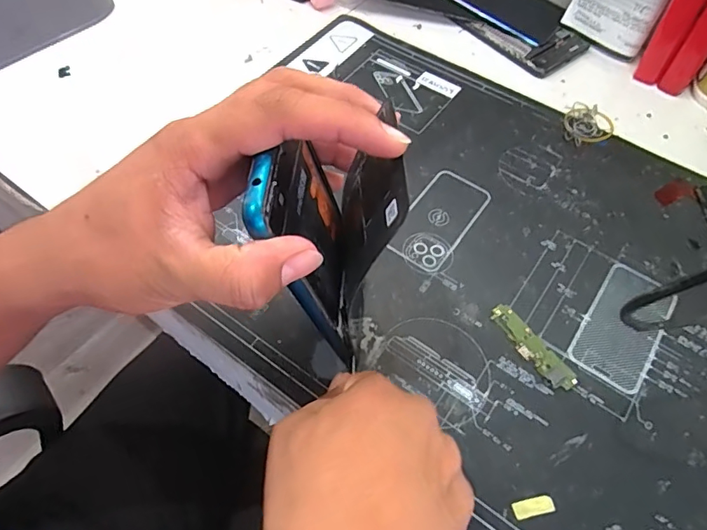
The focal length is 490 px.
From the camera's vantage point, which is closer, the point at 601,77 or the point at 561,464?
the point at 561,464

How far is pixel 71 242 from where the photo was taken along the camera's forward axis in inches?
7.59

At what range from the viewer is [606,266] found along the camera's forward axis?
0.354 m

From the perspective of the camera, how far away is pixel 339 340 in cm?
27.2

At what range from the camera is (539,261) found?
355 millimetres

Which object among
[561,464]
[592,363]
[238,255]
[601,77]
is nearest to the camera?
[238,255]

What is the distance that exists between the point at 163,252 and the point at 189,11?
1.543 feet

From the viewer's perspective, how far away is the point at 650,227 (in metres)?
0.372

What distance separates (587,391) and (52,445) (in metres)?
0.471

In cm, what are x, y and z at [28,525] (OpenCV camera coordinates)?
(-26.8, 21.5, 40.5)

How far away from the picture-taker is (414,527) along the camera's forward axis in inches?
7.48

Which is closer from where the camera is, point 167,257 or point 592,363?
point 167,257

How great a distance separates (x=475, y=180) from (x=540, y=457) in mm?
211

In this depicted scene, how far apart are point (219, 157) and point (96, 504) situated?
0.389 m

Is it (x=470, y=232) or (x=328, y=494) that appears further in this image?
(x=470, y=232)

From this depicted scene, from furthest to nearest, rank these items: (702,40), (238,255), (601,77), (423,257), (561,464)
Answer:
(601,77), (702,40), (423,257), (561,464), (238,255)

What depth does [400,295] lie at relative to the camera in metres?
0.336

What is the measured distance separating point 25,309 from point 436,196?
27.8 cm

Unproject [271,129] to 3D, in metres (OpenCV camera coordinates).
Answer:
(-0.031, -0.051, 0.185)

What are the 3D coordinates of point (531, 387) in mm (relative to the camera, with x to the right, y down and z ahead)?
(110, 76, 305)

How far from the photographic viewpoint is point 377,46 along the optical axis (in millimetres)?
478

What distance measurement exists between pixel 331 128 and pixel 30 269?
13.9 centimetres

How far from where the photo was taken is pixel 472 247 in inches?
14.15
